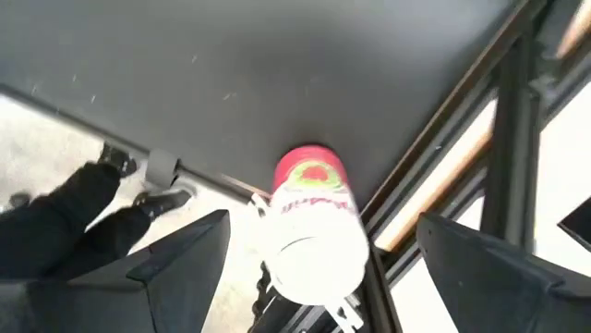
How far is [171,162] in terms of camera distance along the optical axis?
11.39 inches

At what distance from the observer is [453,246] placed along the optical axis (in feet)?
0.280

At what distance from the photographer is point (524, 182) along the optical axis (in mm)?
172

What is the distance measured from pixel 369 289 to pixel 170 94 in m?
0.237

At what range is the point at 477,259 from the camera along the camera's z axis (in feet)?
0.248

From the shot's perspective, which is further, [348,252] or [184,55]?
[184,55]

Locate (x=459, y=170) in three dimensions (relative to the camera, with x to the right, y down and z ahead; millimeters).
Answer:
(154, 2, 282)

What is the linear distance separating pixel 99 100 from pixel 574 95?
39.7 cm

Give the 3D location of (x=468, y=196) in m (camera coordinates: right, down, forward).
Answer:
(0.164, 0.026, 0.283)

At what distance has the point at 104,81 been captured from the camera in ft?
0.838

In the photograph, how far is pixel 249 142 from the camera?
279 mm

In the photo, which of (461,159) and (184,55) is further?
(461,159)

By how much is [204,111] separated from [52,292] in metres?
0.243

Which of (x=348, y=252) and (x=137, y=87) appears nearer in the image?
(x=348, y=252)

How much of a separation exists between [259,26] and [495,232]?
215 millimetres

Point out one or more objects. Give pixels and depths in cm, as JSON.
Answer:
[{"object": "pink can", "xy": [314, 222], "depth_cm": 17.2}, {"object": "frame rail", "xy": [503, 139], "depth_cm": 18.4}]

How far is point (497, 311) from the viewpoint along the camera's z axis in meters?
0.070

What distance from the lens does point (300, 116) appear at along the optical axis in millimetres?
266
